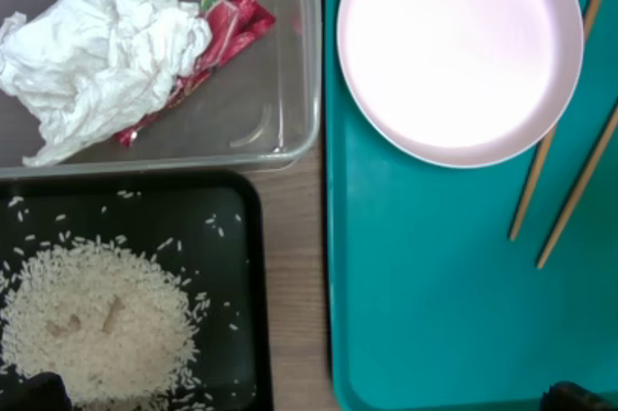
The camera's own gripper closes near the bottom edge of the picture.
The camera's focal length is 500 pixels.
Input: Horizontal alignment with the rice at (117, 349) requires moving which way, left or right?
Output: Left.
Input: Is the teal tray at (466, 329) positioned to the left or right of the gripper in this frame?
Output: Right.
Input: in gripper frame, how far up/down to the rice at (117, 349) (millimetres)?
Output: Down: 162 millimetres.
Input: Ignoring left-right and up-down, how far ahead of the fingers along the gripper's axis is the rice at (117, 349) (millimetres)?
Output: ~208 millimetres.
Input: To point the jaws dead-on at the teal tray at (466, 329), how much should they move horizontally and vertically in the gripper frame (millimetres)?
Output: Right: 125 millimetres, down: 171 millimetres.
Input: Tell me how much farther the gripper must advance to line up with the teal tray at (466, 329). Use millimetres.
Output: ~243 millimetres.
